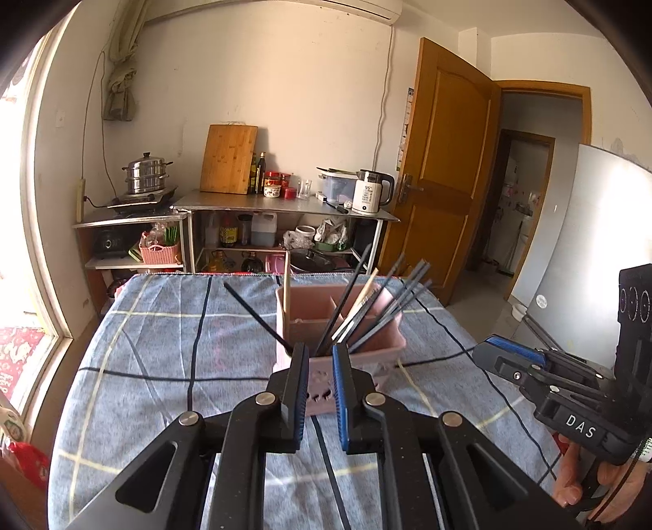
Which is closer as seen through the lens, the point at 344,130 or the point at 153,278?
the point at 153,278

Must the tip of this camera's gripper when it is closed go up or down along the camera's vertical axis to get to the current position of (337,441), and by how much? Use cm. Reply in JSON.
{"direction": "down", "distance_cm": 15.9}

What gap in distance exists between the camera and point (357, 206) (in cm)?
130.1

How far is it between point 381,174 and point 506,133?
2539 millimetres

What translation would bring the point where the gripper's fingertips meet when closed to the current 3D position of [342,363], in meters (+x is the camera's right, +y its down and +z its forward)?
(0.009, -0.002, -0.029)

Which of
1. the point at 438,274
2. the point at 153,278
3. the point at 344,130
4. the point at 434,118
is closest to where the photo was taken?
the point at 153,278

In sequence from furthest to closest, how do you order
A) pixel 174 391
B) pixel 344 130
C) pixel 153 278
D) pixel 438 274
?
pixel 438 274, pixel 344 130, pixel 153 278, pixel 174 391

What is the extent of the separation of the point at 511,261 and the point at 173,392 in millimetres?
4416

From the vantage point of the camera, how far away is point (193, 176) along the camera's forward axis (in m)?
1.34

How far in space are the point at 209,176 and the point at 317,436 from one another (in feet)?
5.00

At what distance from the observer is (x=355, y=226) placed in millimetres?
1717

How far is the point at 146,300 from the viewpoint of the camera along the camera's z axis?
432 mm

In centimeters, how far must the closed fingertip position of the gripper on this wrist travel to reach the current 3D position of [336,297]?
20.3

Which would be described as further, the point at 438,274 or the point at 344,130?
the point at 438,274

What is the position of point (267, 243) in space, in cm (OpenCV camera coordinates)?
(-35.6, -27.0, 155.9)

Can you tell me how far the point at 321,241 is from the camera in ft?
5.33

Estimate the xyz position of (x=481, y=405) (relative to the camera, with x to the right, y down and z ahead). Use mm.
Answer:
(266, 202, 325)

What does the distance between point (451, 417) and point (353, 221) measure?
172.4cm

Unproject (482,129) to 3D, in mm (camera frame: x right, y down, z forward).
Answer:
(1128, -1099, 1242)

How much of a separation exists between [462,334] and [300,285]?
1.308 feet

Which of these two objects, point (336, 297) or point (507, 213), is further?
point (507, 213)

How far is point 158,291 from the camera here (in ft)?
1.52

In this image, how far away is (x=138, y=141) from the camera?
108.5cm

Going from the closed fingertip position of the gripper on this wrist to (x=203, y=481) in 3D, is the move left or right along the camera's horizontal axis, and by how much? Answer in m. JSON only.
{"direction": "left", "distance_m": 0.034}

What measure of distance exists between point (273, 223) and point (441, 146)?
1.18m

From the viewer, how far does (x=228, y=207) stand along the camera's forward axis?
109.4 cm

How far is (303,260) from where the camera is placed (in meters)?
1.43
